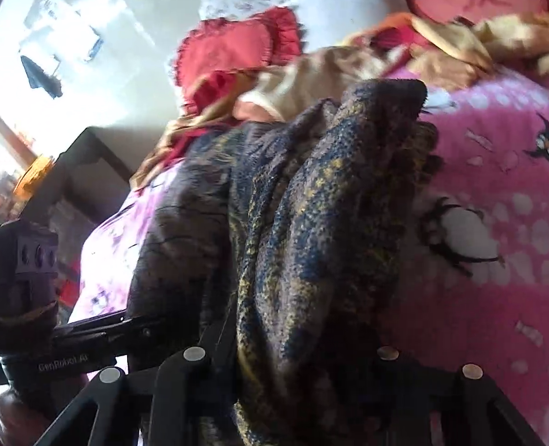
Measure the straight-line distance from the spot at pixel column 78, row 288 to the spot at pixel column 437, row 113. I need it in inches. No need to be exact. 70 in
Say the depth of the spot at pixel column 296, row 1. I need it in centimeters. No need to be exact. 56 cm
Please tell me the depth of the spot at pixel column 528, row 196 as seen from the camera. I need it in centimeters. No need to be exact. 13 cm
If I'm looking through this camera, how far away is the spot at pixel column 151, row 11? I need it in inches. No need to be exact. 36 in
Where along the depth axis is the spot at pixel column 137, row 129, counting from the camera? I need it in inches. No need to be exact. 58 in
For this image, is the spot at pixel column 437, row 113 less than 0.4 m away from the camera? yes
